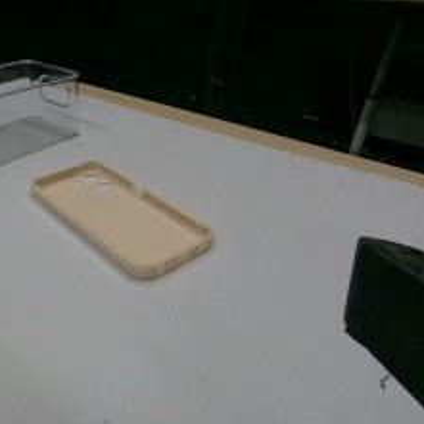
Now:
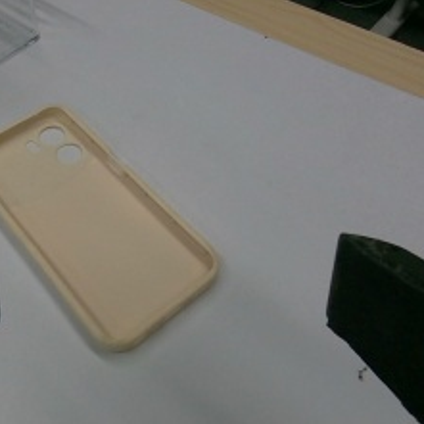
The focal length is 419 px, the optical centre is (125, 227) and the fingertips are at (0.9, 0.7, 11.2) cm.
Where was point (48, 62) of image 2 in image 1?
[86, 147]
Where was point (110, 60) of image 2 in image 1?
[130, 146]
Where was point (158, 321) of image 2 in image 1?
[171, 259]
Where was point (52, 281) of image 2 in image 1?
[93, 244]
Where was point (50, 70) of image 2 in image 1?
[88, 150]
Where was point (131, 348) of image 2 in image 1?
[151, 278]
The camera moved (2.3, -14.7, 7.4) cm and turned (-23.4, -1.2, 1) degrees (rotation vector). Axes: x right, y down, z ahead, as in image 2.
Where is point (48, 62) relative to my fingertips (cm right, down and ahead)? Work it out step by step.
Match in image 1: (86, 147)
Lens distortion: small
Corrected for the turn = (86, 147) rotated by (23.4, 1.2, -1) degrees = (85, -57)
Shift in y = -57 - 62 = -119 px
Pixels from centre = -57 - 227 = -284 px
Depth = (focal length * move down - pixels from centre * move ahead) / shift = (419 * (-14.7) - (-284) * 7.4) / (-119) = (-6159.3 - (-2101.6)) / (-119) = -4057.7 / (-119) = 34.1 cm
Right of the camera ≈ -6.3 cm
Down from the camera ≈ -13.6 cm
Offset = (right, down, depth) - fingertips = (-6.3, -13.6, 34.1) - (0.9, 0.7, 11.2) = (-7.2, -14.3, 22.9) cm
Would closing now pinch that exact spot? no
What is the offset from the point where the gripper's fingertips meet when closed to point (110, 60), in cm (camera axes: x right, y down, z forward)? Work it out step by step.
Match in image 1: (130, 146)
Lens distortion: small
Corrected for the turn = (130, 146) rotated by (23.4, 1.2, -1) degrees = (137, -60)
Shift in y = -60 - 60 = -120 px
Pixels from centre = -60 - 227 = -287 px
Depth = (focal length * move down - pixels from centre * move ahead) / shift = (419 * (-14.7) - (-287) * 7.4) / (-120) = (-6159.3 - (-2123.8)) / (-120) = -4035.5 / (-120) = 33.6 cm
Right of the camera = (x - centre x) * depth / focal length = (110 - 125) * 33.6 / 419 = -1.2 cm
Down from the camera = (y - centre y) * depth / focal length = (60 - 227) * 33.6 / 419 = -13.4 cm
Offset = (right, down, depth) - fingertips = (-1.2, -13.4, 33.6) - (0.9, 0.7, 11.2) = (-2.1, -14.1, 22.4) cm
Would closing now pinch that exact spot? no
